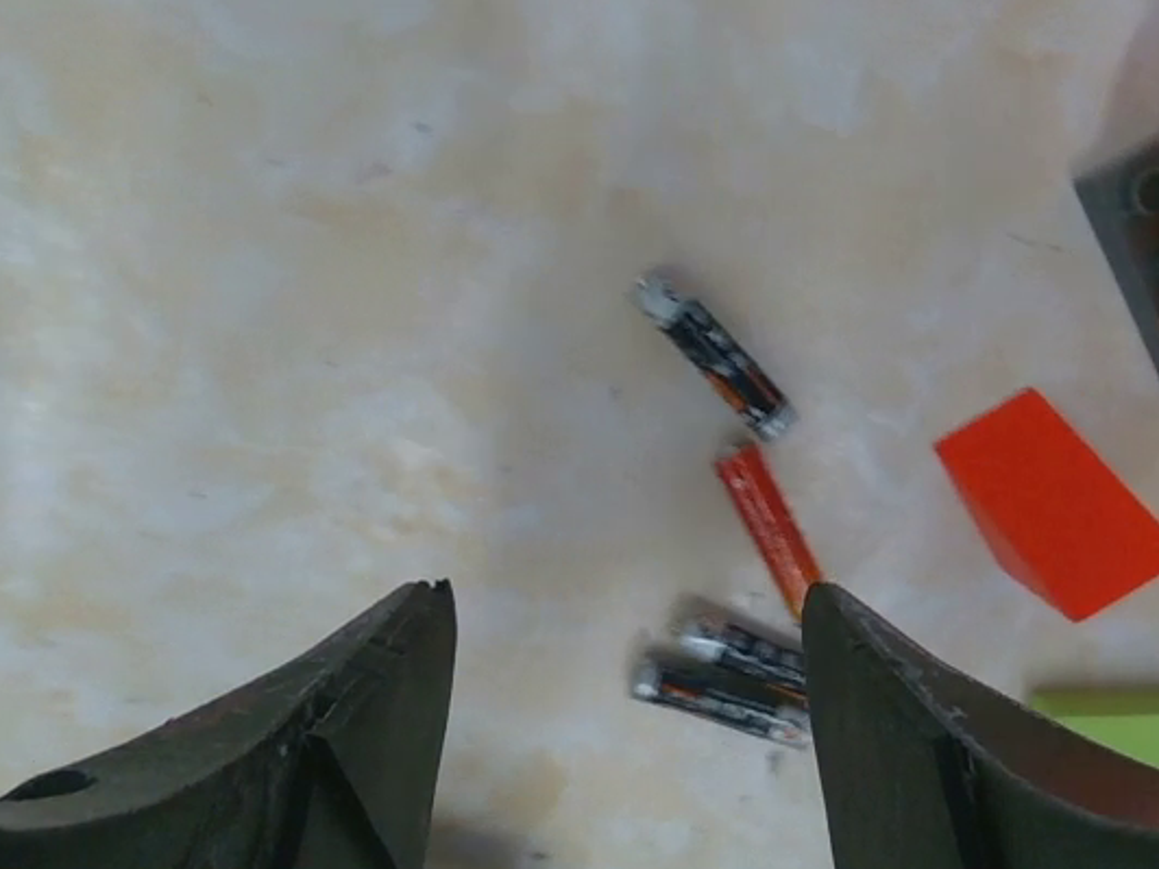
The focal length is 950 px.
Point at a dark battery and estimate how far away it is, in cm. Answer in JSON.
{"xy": [680, 314], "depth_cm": 19.0}
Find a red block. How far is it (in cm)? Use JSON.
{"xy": [1077, 541], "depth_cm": 18.6}
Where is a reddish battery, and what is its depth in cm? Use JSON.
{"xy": [743, 471], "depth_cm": 19.6}
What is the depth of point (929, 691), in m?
0.098
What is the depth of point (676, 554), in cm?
20.9
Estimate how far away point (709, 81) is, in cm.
18.9
